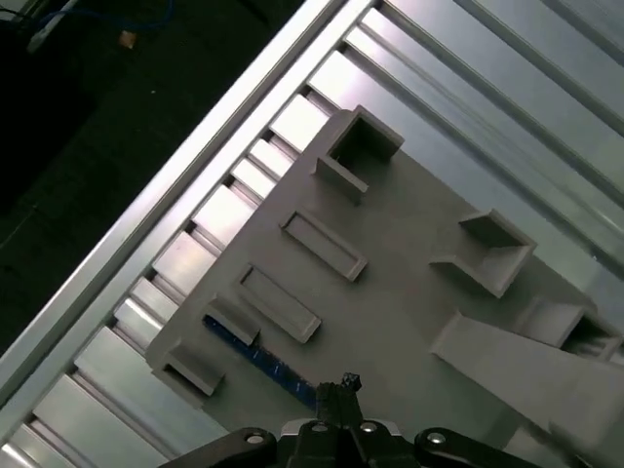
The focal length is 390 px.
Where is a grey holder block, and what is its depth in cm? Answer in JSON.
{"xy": [299, 224], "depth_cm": 23.7}
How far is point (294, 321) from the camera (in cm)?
23.3
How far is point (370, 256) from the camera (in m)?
0.246
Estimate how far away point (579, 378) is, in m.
0.122
